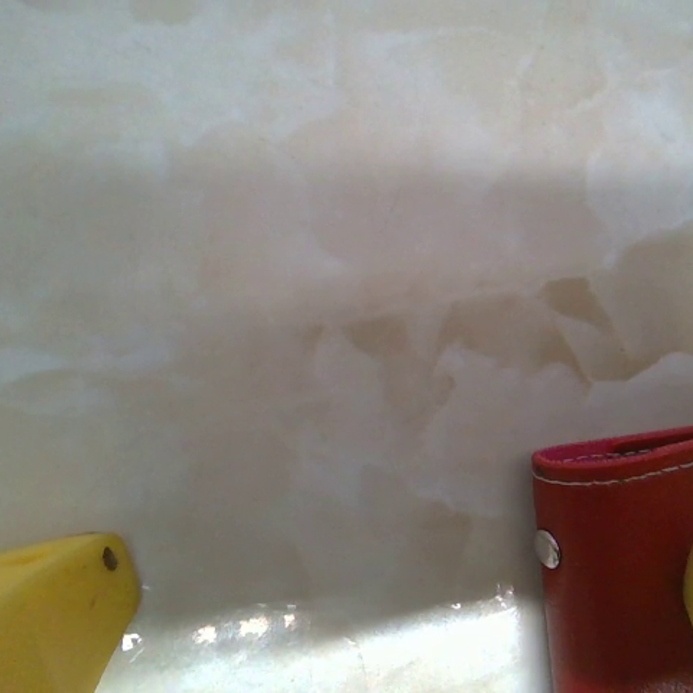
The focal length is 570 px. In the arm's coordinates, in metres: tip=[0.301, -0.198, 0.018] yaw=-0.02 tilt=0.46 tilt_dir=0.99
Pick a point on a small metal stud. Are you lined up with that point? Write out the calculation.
Small metal stud: at (545, 545)
Going straight down, the gripper lands at: (392, 540)
Gap right in the image ~ 0.025 m
Gap up in the image ~ 0.000 m
Image right, in the arm's axes = (cos(yaw), sin(yaw)) = (cos(-0.02), sin(-0.02)) = (1.000, -0.020)
Image up, in the arm's axes = (-sin(yaw), cos(yaw)) = (0.020, 1.000)
Move = gap right * image right + gap up * image up = 0.025 * (1.000, -0.020) + 0.000 * (0.020, 1.000) = (0.025, -0.001) m
Goal = tip + move = (0.301, -0.198) + (0.025, -0.001) = (0.326, -0.199) m
Distance to move = sqrt(0.025**2 + (-0.001)**2) = 0.025 m
Lined up (within 0.02 m)? 0.025 >= 0.02, so no
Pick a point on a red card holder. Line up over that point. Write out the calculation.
Red card holder: at (625, 504)
Going straight down, the gripper lands at: (392, 540)
Gap right in the image ~ 0.033 m
Gap up in the image ~ 0.010 m
Image right, in the arm's axes = (cos(yaw), sin(yaw)) = (cos(-0.02), sin(-0.02)) = (1.000, -0.020)
Image up, in the arm's axes = (-sin(yaw), cos(yaw)) = (0.020, 1.000)
Move = gap right * image right + gap up * image up = 0.033 * (1.000, -0.020) + 0.010 * (0.020, 1.000) = (0.033, 0.009) m
Goal = tip + move = (0.301, -0.198) + (0.033, 0.009) = (0.334, -0.189) m
Distance to move = sqrt(0.033**2 + 0.009**2) = 0.034 m
Lined up before moving (within 0.02 m)? 0.034 >= 0.02, so no
